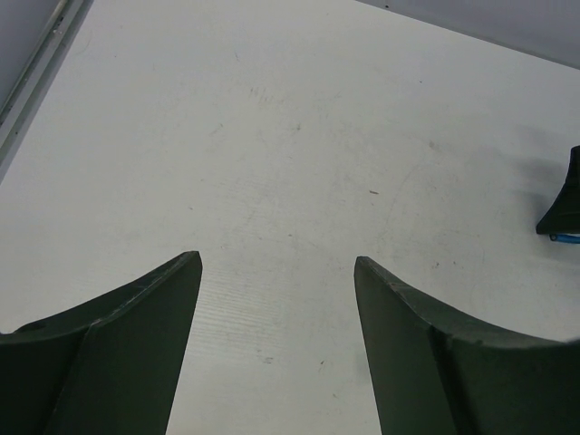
> Please estimate how far the spot at [53, 255] lies from the spot at [46, 174]. (in inches)
3.4
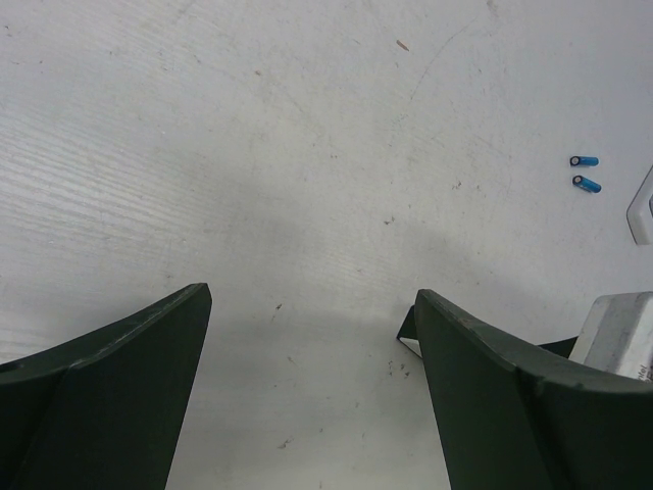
> Please estimate how far the spot at [70, 315] lies from the spot at [242, 451]. (in inches)
4.4
